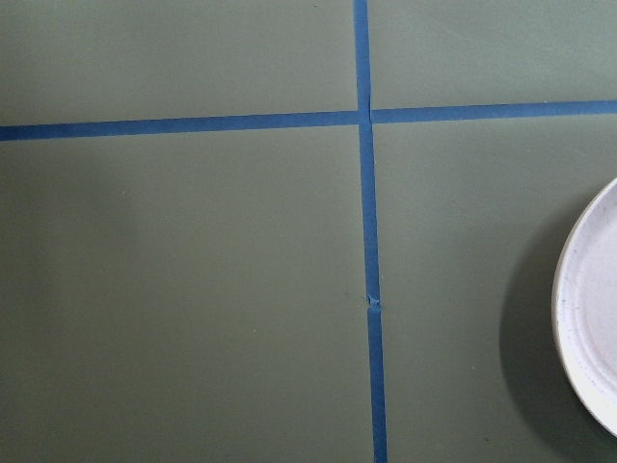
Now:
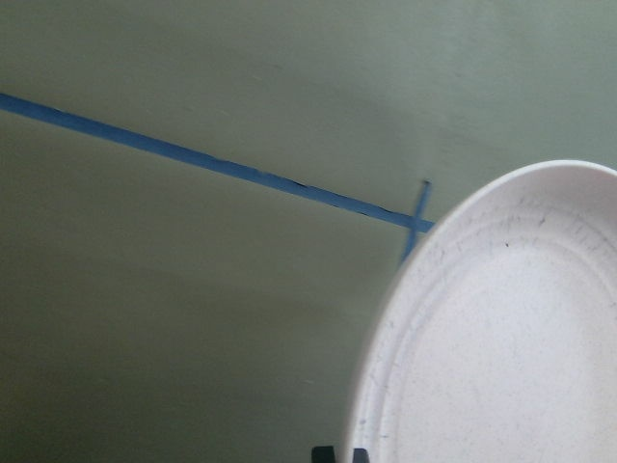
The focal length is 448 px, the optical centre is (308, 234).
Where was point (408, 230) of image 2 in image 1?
out of view
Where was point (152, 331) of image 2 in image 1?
out of view
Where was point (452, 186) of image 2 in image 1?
out of view
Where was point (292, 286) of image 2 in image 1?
out of view
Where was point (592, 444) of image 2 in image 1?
out of view
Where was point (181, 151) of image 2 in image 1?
out of view
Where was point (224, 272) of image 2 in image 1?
out of view
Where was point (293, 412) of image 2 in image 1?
out of view
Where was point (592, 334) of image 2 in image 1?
out of view
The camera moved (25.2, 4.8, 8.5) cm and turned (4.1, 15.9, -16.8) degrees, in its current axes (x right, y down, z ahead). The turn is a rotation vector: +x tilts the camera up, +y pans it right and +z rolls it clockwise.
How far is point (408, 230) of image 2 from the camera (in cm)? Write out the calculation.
In image 1: out of view, so can't triangulate
Depth by eye ≈ 36.3 cm
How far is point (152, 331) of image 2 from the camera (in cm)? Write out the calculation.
In image 1: out of view, so can't triangulate
Depth by eye ≈ 30.6 cm
